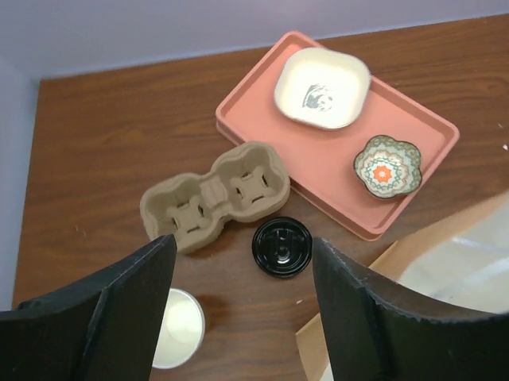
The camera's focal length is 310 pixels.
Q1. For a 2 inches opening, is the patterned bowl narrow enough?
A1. no

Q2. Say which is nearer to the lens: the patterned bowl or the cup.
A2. the cup

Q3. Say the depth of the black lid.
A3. 18.4 inches

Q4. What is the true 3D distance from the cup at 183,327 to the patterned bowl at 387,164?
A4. 14.9 inches

